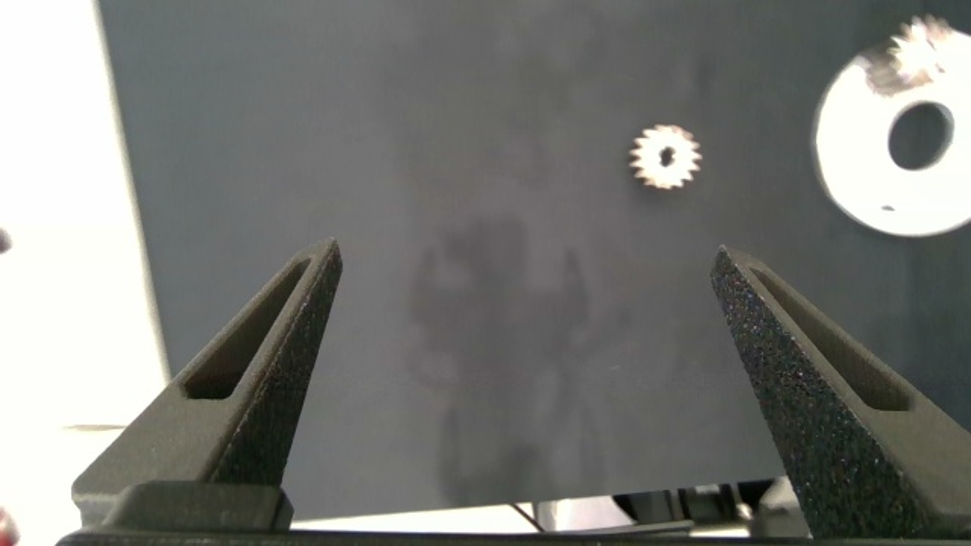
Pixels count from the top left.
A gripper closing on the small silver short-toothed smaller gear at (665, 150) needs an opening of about 4 cm.
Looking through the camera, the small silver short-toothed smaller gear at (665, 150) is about 34 cm away.
